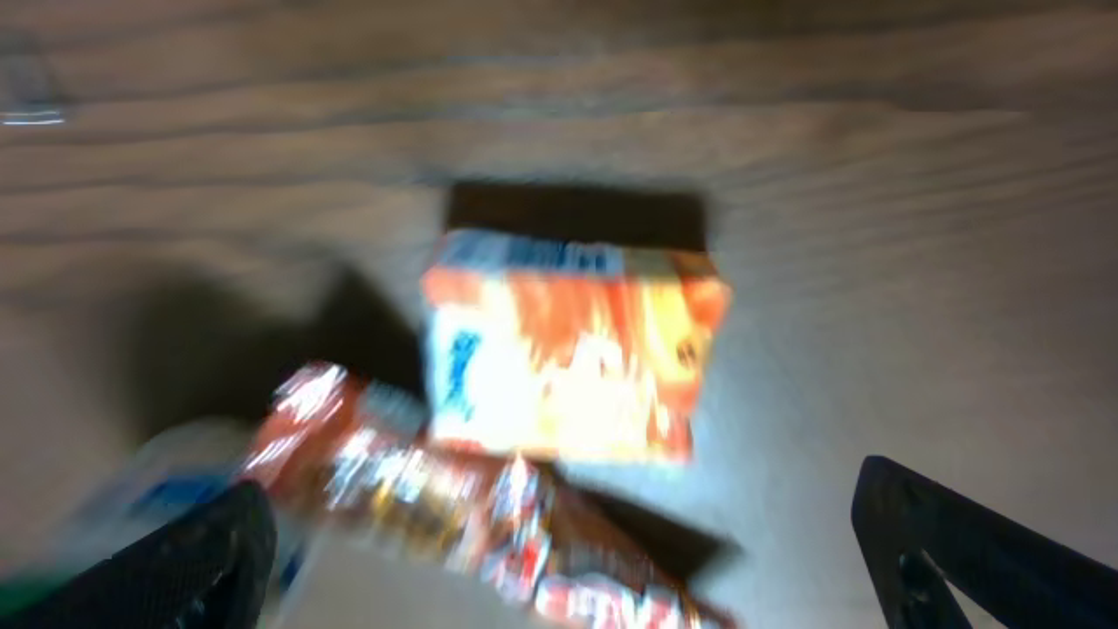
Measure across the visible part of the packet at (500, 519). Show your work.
Physical size ≈ 3.5 cm
Edges: (473, 574), (529, 463)
Size in the image = √((529 - 473)² + (574 - 463)²) = 124 px
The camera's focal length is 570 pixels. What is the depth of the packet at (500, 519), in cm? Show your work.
Distance from the camera = focal length × physical size / size in the image = 570 × 3.5 / 124 = 16.1 cm
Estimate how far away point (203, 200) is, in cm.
15.0
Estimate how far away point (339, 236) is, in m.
0.153
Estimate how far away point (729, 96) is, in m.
0.135
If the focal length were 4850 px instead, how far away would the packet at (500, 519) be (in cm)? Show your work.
Distance from the camera = focal length × physical size / size in the image = 4850 × 3.5 / 124 = 136.9 cm
